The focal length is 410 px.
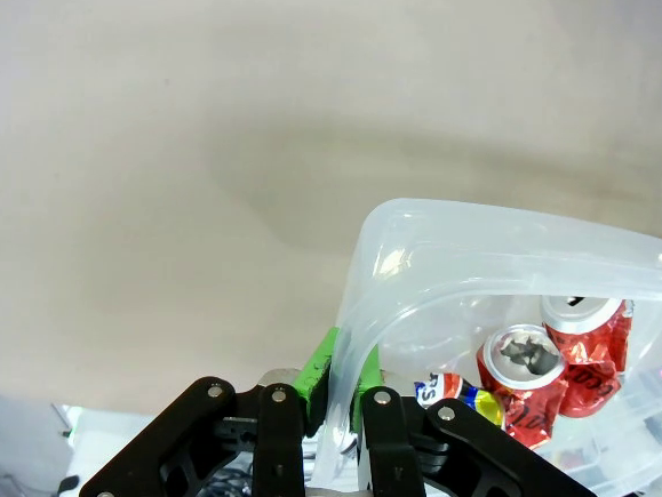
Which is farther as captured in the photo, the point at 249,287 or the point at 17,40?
the point at 249,287

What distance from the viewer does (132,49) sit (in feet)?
0.739

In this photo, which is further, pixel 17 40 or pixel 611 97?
pixel 611 97

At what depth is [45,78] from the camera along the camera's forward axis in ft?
0.715

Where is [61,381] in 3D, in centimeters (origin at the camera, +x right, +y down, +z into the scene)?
(-25.4, 12.6, 32.1)

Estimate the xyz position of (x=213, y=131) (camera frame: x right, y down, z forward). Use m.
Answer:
(-0.079, -0.079, 0.264)

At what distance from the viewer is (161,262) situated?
30.3cm

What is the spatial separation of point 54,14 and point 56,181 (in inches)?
4.78

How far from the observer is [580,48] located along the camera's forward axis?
25.1 centimetres

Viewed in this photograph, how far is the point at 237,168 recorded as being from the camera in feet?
0.920

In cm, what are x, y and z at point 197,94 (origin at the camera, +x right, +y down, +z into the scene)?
(-8.7, -10.1, 24.9)

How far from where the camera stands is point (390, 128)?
277 millimetres

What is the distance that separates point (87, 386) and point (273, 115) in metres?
0.299

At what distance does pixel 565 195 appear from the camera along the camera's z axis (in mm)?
316

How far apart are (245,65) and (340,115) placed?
0.235 feet

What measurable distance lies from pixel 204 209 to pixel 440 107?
0.183 m

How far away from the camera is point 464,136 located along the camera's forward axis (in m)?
0.281

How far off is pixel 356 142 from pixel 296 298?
0.138m

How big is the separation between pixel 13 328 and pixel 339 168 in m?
0.315

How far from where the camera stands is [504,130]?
280 mm
